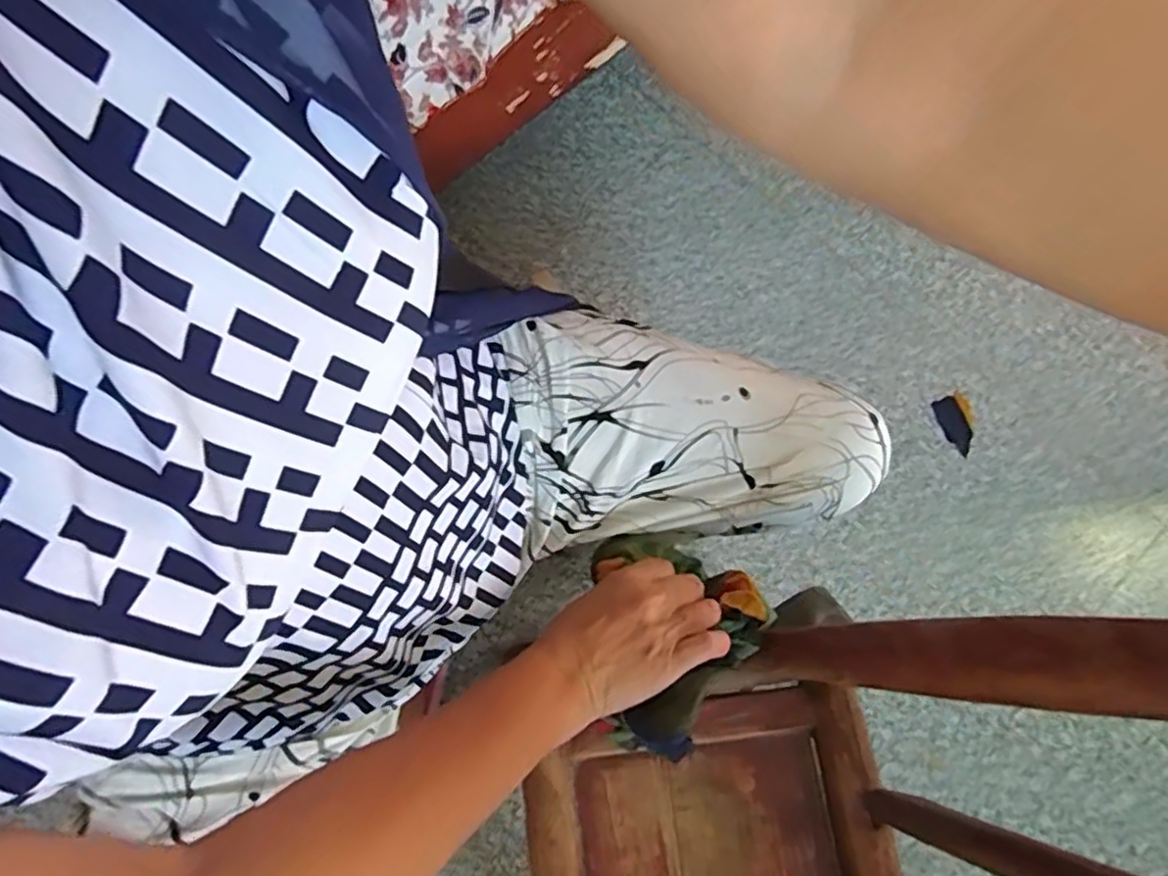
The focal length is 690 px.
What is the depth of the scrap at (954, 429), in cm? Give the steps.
Edges: (940, 398), (966, 457)
True span: about 8.2 cm
Apparent span = sqrt((966 - 940)^2 + (457 - 398)^2) = 64 px
Depth = focal length * true span / apparent span = 690 * 8.2 / 64 = 88.4 cm
